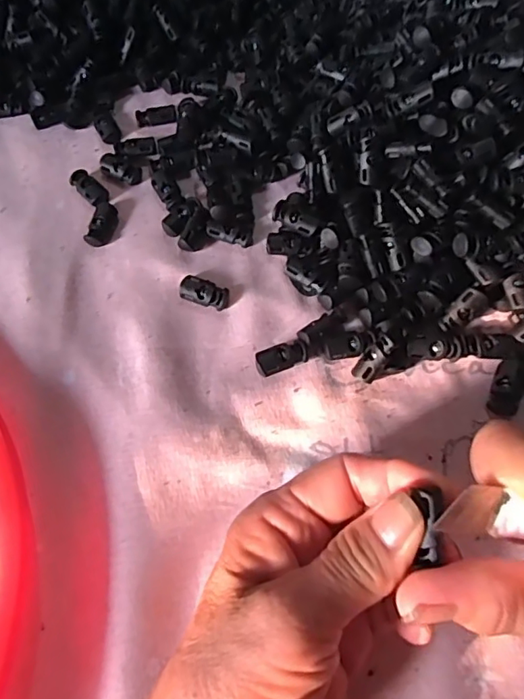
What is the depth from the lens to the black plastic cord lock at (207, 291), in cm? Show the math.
Edge pixels: (179, 284), (229, 301)
Actual span across the line of sight ≈ 3.0 cm
Apparent span = √((229 - 179)² + (301 - 284)²) = 53 px
Focal length ≈ 530 px
Depth = focal length · actual span / apparent span = 530 · 3.0 / 53 = 30.0 cm
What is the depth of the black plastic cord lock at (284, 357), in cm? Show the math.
Edge pixels: (256, 365), (307, 347)
Actual span across the line of sight ≈ 2.9 cm
Apparent span = √((307 - 256)² + (365 - 347)²) = 54 px
Depth = focal length · actual span / apparent span = 530 · 2.9 / 54 = 28.5 cm
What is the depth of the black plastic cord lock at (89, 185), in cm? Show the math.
Edge pixels: (73, 171), (104, 203)
Actual span across the line of sight ≈ 2.8 cm
Apparent span = √((104 - 73)² + (203 - 171)²) = 45 px
Depth = focal length · actual span / apparent span = 530 · 2.8 / 45 = 33.0 cm
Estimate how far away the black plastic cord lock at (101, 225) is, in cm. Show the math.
Edge pixels: (111, 203), (94, 247)
Actual span across the line of sight ≈ 2.9 cm
Apparent span = √((111 - 94)² + (247 - 203)²) = 47 px
Depth = focal length · actual span / apparent span = 530 · 2.9 / 47 = 32.7 cm
